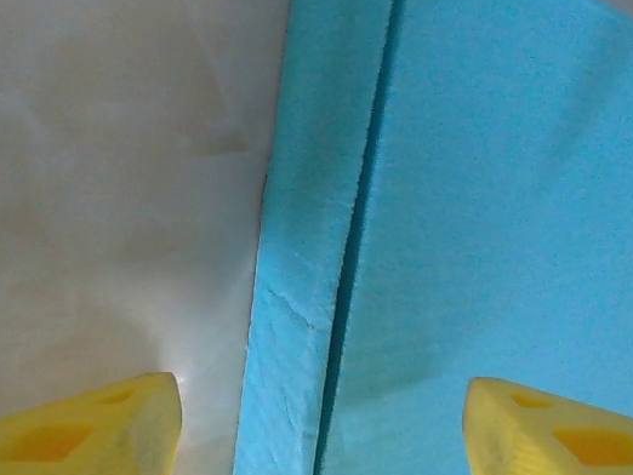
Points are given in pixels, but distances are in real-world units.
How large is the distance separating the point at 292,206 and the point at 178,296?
0.029 m

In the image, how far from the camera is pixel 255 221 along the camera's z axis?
10.1 centimetres

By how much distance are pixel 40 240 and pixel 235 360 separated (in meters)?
0.048

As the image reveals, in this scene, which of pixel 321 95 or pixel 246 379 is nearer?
pixel 321 95

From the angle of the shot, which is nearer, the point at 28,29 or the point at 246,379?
the point at 28,29

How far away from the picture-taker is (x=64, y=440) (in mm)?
73

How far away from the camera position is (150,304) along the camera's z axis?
0.093m

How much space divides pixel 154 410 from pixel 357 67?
6.7 centimetres

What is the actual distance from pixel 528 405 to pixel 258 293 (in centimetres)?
5.6

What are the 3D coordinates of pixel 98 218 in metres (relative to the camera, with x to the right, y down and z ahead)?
(-0.038, -0.003, 0.084)

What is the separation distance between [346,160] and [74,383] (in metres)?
0.065

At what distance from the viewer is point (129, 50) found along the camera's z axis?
79 mm

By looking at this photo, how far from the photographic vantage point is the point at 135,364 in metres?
0.095

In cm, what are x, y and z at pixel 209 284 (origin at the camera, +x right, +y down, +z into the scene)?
(-2.2, 1.0, 9.9)

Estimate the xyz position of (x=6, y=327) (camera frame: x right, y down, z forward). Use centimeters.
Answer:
(-5.2, 1.5, 8.0)

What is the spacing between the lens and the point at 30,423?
0.234ft

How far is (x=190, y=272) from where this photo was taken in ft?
0.315

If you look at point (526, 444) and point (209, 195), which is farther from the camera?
point (209, 195)

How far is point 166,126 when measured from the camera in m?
0.086

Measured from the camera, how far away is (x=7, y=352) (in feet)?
0.268
